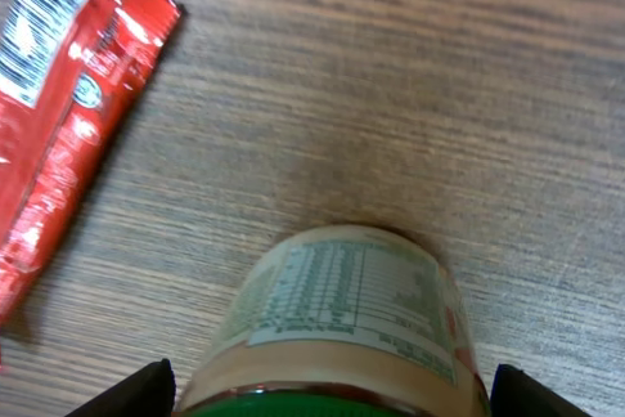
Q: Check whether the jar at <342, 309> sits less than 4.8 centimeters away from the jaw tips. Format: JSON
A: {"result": true}
